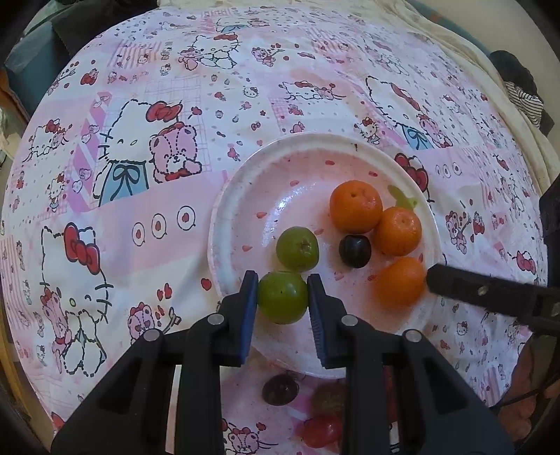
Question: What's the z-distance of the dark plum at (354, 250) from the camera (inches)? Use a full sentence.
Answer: Relative to the camera, the dark plum at (354, 250) sits at a depth of 6.1 inches.

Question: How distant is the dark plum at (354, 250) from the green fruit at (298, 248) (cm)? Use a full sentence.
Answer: From the green fruit at (298, 248) to the dark plum at (354, 250) it is 4.6 centimetres.

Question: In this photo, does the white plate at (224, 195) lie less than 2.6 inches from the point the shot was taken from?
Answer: No.

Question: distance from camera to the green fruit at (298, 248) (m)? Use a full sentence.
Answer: The green fruit at (298, 248) has a depth from the camera of 0.142 metres.

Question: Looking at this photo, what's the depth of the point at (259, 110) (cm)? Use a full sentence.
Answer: Measured from the camera, the point at (259, 110) is 19.3 centimetres away.

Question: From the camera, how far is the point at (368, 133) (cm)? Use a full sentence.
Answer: The z-distance from the camera to the point at (368, 133) is 20.3 centimetres.

